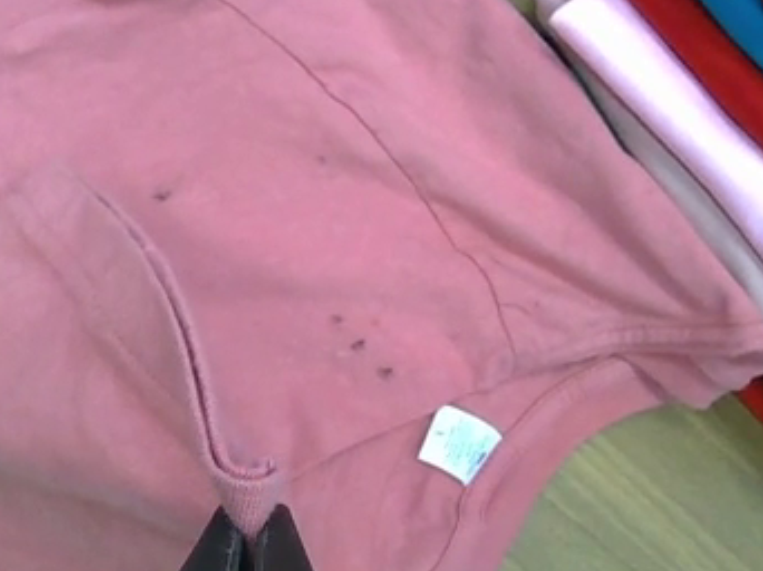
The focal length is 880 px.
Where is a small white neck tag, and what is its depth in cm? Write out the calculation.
Position in the image: (458, 442)
Opposite edges: (444, 471), (474, 416)
Size in the image = sqrt((474 - 444)**2 + (471 - 416)**2) = 63 px
Actual size ~ 2.5 cm
Depth = focal length * actual size / size in the image = 880 * 2.5 / 63 = 34.9 cm
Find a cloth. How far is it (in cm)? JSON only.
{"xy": [250, 192], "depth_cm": 32.8}
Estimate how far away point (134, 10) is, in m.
0.32
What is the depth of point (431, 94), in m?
0.34
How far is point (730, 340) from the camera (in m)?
0.31
